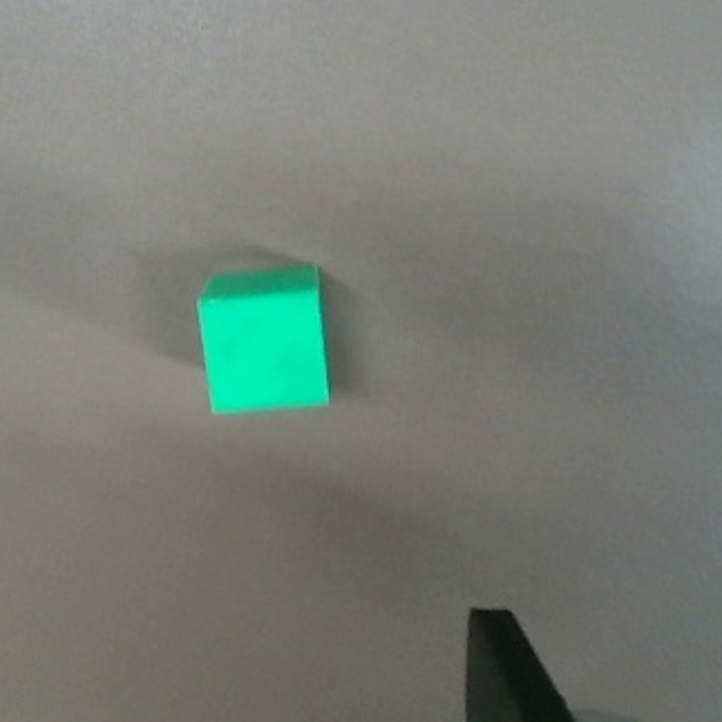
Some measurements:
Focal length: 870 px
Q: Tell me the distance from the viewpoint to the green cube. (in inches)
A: 9.6
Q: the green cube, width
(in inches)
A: 1.4
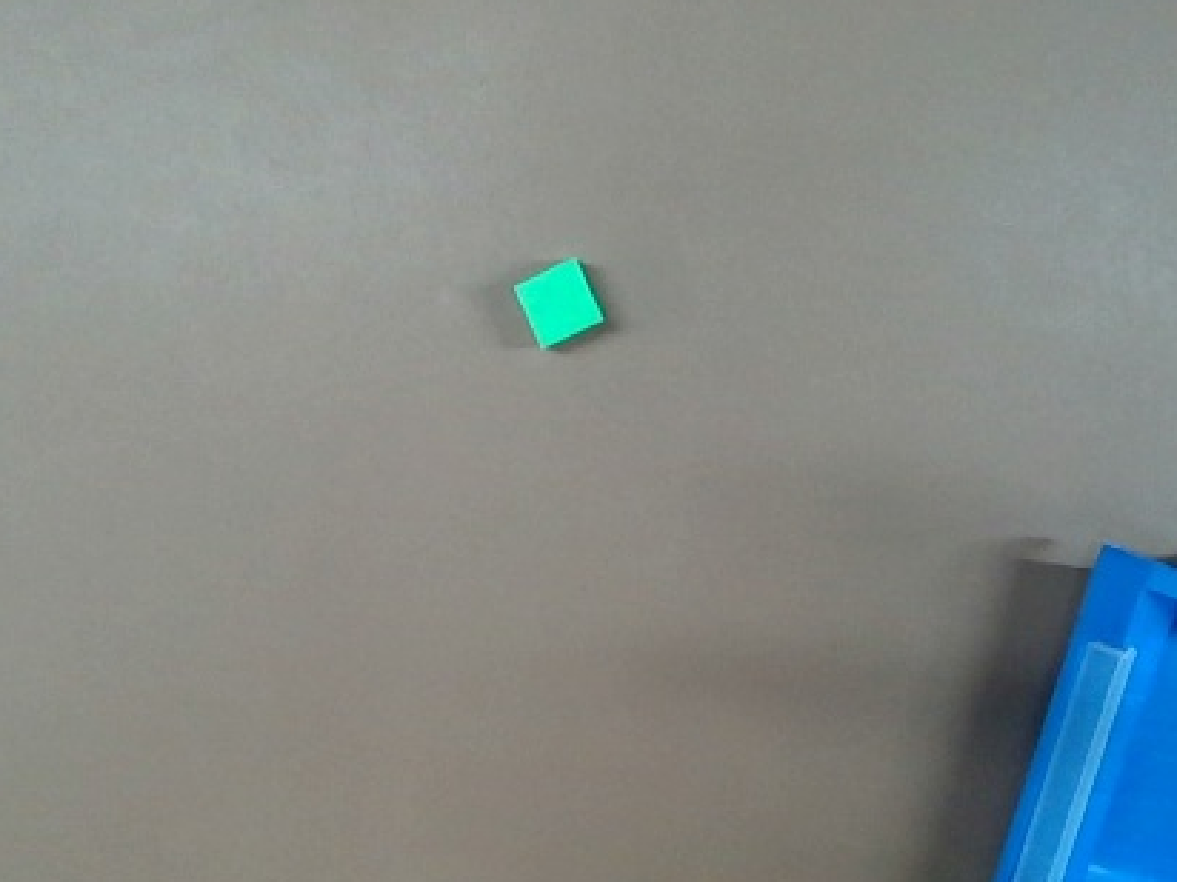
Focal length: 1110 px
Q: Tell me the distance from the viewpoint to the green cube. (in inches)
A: 22.8
